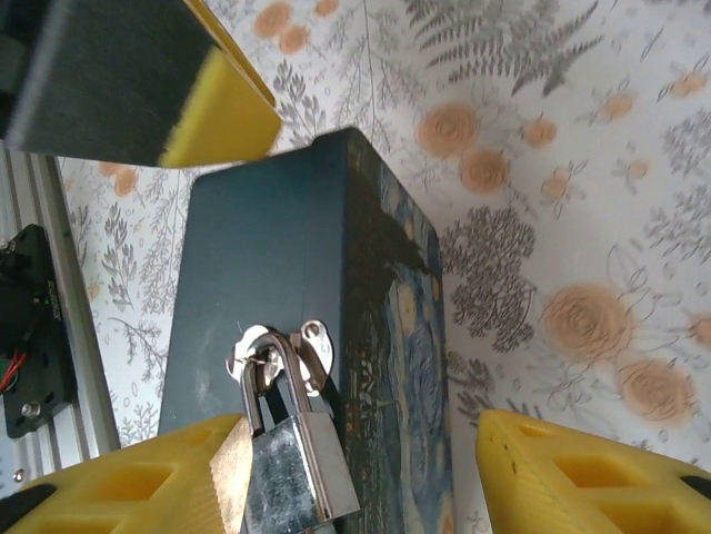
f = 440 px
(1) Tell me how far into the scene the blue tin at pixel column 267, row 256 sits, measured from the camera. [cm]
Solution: Approximately 15.4 centimeters.
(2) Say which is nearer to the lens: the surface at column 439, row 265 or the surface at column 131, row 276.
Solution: It looks like the surface at column 439, row 265 is nearer.
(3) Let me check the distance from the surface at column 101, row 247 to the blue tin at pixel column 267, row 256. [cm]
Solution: Around 31.2 centimeters, point to point.
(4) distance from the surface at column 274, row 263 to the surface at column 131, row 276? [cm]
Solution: Close to 26.8 centimeters.
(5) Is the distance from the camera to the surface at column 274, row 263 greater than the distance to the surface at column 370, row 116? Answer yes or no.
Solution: No
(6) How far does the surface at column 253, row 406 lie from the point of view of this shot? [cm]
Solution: Close to 13.1 centimeters.
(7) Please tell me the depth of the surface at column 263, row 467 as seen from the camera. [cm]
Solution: 11.5 centimeters from the camera.
